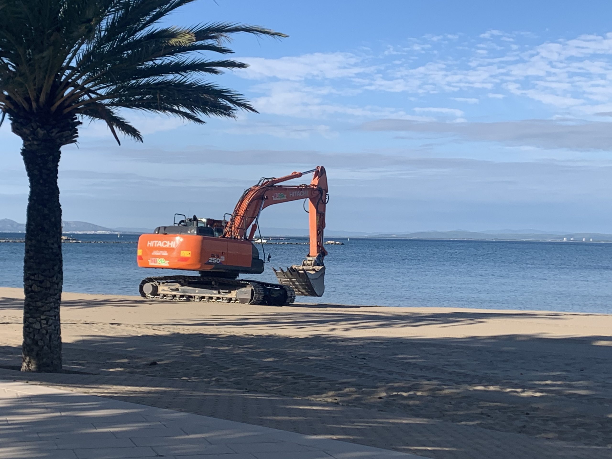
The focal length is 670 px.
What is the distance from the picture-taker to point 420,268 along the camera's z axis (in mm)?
55844

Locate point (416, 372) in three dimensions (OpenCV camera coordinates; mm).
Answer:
(1686, 2170, 10141)

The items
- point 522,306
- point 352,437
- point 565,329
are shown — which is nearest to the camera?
point 352,437

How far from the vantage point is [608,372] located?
1035 centimetres

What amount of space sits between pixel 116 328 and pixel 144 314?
346 cm

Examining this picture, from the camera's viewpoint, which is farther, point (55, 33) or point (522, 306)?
point (522, 306)

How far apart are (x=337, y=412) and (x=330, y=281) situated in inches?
1256

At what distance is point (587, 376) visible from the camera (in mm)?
9961

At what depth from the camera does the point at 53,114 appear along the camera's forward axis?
9.02 metres

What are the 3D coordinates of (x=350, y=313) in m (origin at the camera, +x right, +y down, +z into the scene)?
(1.30, 2.47, 19.61)

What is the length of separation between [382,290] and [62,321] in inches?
805

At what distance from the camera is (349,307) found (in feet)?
76.1

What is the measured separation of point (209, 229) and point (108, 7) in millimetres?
12980

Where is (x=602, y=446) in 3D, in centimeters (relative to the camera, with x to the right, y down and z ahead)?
(283, 208, 637)

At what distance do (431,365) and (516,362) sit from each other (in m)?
1.58

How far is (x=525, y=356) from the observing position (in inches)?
464

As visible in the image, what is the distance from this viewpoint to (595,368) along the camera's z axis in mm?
10641

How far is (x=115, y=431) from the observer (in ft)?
17.9

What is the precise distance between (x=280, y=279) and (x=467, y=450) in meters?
17.6

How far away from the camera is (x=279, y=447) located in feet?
17.1

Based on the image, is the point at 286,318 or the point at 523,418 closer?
the point at 523,418

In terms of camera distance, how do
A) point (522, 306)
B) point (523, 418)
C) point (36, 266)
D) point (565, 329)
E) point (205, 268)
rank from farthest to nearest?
point (522, 306) → point (205, 268) → point (565, 329) → point (36, 266) → point (523, 418)

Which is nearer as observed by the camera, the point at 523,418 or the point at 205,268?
the point at 523,418
